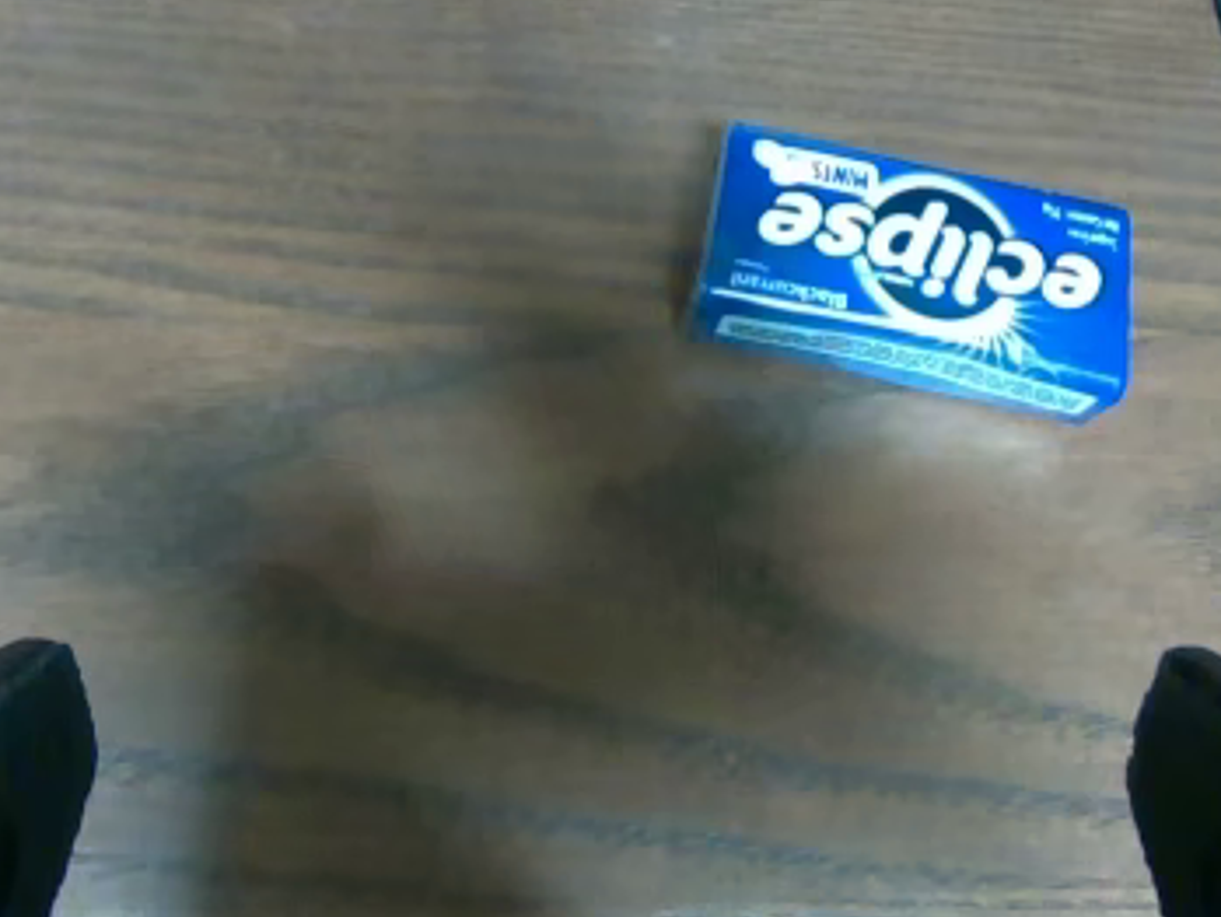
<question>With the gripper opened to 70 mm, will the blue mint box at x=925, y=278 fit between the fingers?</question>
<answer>yep</answer>
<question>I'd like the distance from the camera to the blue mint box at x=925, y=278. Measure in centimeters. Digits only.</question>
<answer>19.8</answer>
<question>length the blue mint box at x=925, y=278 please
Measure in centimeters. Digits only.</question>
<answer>7.5</answer>
